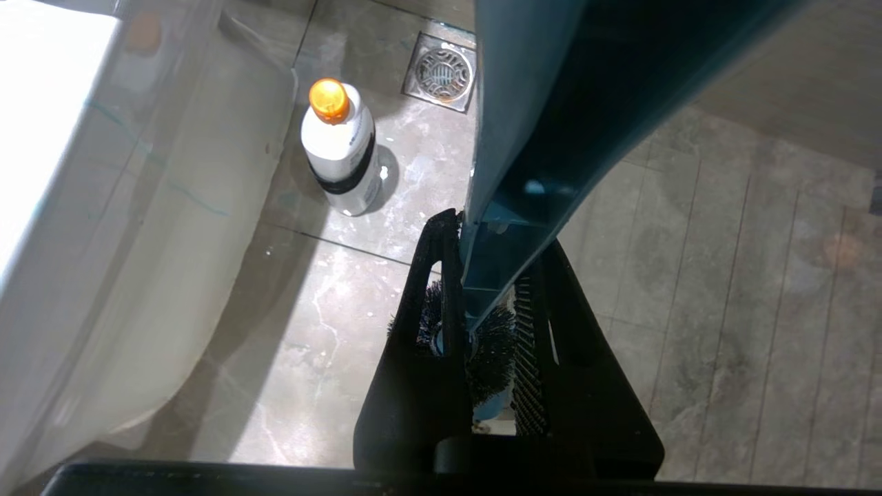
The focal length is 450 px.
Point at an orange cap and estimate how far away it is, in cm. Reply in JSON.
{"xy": [329, 100], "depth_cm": 34.8}
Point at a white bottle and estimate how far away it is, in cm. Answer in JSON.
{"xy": [338, 133], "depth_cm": 37.8}
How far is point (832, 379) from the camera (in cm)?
64.9
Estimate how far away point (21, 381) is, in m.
0.225
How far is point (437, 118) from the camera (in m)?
0.654
